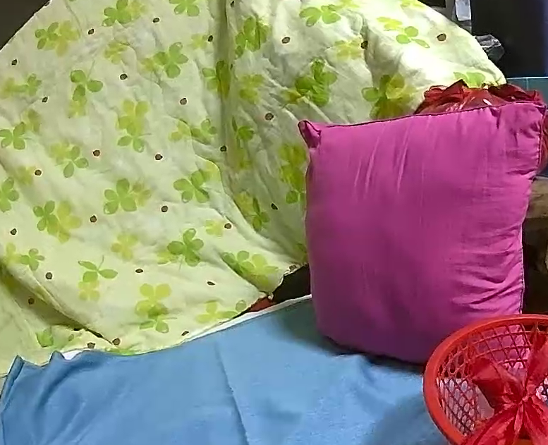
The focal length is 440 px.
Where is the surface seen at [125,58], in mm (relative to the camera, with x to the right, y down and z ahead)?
(-434, -480, 1125)

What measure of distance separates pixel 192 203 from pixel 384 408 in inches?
31.62

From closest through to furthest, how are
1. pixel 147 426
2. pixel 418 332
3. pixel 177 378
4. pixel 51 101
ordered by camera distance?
pixel 418 332
pixel 147 426
pixel 177 378
pixel 51 101

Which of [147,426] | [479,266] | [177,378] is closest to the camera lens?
[479,266]

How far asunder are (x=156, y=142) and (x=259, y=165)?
32.2 centimetres

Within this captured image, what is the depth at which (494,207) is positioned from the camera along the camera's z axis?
46.0cm

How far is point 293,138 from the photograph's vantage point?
3.115ft

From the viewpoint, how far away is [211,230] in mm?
1134

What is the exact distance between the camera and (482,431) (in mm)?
248

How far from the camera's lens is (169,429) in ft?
1.93

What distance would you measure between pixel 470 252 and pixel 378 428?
24.8 centimetres

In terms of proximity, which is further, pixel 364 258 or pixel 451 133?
pixel 364 258

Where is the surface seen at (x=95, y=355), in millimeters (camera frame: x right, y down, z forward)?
(-377, 243, 810)

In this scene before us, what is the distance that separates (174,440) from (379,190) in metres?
0.45

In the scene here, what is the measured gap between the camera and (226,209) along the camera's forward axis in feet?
3.81

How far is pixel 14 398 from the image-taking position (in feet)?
2.26

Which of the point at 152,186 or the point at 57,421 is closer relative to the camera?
the point at 57,421

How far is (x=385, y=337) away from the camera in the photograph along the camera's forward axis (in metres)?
0.59

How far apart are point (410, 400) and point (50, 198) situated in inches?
40.22

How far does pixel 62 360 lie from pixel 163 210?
0.49 metres

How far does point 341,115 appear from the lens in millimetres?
853

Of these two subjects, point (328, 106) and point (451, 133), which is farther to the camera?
point (328, 106)

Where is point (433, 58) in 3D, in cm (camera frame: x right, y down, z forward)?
(27.6, -32.9, 75.0)
